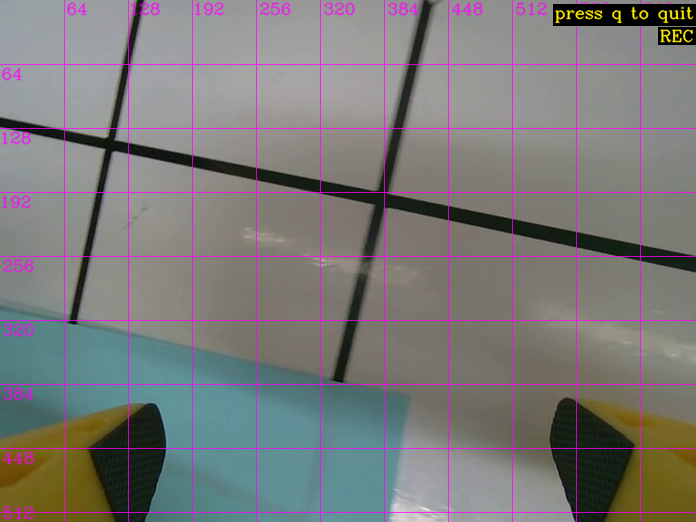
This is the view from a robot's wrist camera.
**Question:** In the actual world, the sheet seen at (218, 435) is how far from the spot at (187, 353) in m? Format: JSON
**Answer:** {"value_m": 0.028}

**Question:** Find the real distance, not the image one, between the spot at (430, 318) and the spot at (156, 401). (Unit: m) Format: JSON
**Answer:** {"value_m": 0.096}

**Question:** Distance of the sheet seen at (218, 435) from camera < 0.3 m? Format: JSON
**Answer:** {"value": true}

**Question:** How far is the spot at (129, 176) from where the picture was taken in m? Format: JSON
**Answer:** {"value_m": 0.148}

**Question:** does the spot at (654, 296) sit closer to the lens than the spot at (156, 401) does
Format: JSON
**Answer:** {"value": true}

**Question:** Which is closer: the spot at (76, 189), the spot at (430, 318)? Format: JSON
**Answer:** {"value": "spot at (430, 318)"}

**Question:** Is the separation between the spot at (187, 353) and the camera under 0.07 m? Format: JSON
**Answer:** {"value": false}

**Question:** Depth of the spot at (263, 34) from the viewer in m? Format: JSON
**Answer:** {"value_m": 0.135}

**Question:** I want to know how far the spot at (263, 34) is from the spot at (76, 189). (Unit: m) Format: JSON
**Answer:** {"value_m": 0.087}

